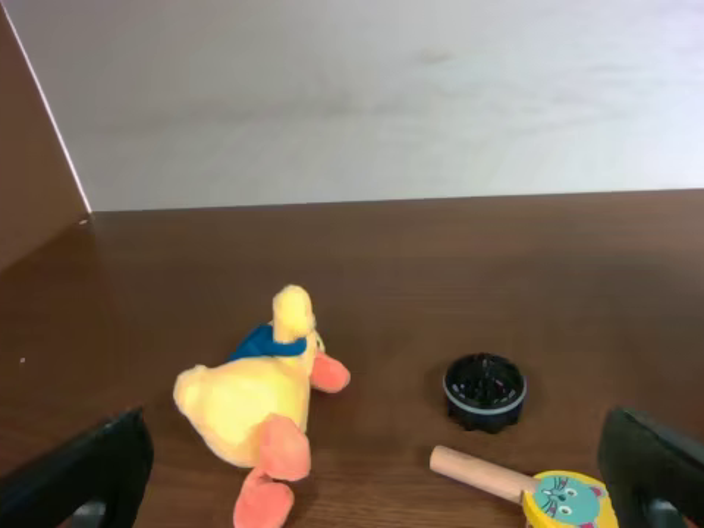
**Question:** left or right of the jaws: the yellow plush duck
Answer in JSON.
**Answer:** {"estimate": "left"}

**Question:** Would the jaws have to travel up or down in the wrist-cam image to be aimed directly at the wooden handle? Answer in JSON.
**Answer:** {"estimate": "down"}

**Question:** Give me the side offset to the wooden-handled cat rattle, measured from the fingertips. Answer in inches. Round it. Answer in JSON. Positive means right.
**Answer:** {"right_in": 4}

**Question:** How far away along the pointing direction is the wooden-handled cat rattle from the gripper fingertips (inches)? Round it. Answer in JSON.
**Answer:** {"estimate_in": 4}

